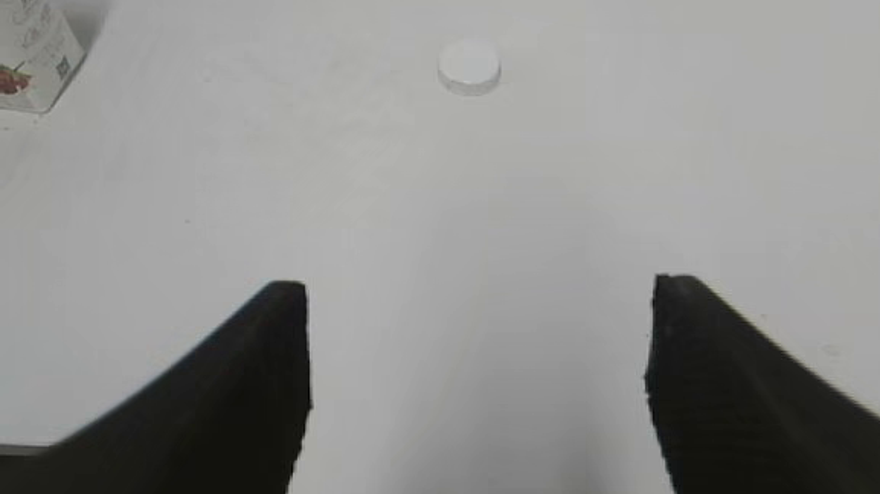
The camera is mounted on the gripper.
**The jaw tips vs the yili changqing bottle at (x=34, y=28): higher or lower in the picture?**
Lower

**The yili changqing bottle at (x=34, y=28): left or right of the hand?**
Left

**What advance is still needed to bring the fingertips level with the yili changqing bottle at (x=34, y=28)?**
12.3 in

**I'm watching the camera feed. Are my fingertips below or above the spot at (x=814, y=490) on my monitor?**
Above

